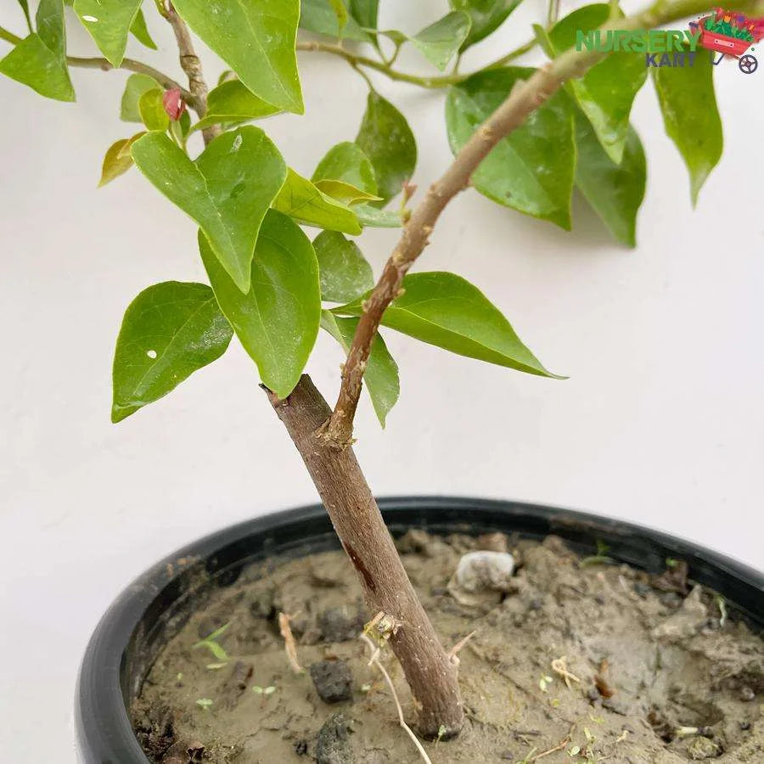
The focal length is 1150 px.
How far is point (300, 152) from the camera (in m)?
0.46
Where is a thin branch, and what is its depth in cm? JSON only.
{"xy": [402, 75], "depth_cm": 42.7}
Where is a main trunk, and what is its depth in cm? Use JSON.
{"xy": [374, 558], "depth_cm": 31.4}
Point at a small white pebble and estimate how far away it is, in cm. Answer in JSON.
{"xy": [485, 571], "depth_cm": 38.9}
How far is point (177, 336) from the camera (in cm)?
28.4
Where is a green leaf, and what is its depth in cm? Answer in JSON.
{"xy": [454, 321], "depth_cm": 29.2}
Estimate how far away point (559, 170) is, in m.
0.39
